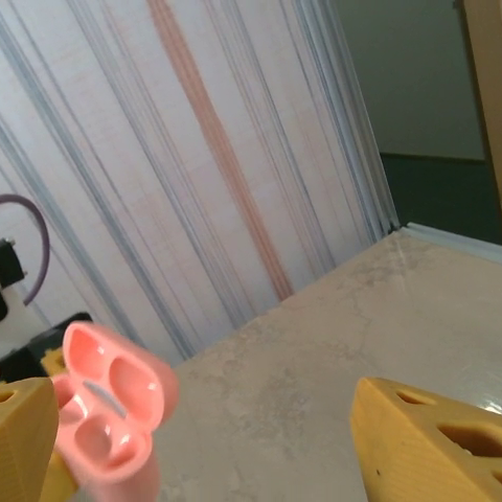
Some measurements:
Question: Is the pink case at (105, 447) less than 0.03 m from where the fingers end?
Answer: Nope

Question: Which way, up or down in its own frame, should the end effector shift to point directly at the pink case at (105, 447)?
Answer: Down

